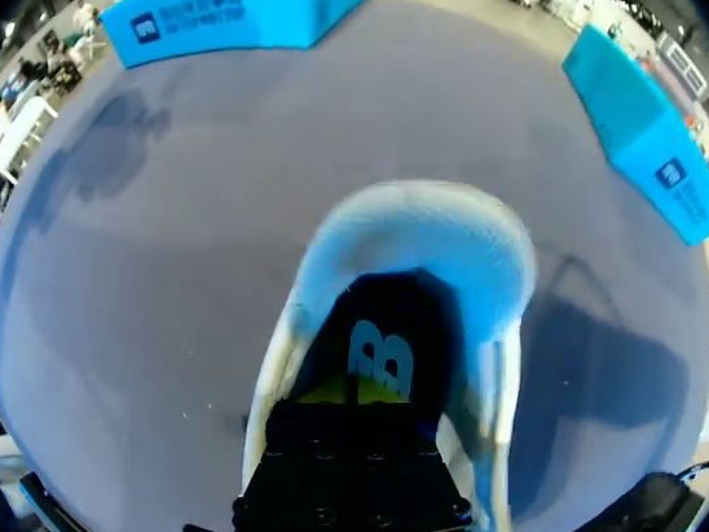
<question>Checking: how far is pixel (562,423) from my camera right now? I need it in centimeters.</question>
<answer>13.5 centimeters</answer>
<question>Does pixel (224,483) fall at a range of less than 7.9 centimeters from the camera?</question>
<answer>No</answer>
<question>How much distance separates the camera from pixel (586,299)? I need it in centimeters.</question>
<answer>16.5 centimeters</answer>
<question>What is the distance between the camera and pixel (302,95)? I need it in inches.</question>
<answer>8.2 inches</answer>
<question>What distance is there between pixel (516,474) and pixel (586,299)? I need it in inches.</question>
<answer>5.9 inches</answer>
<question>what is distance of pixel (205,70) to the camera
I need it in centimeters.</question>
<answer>22.6 centimeters</answer>
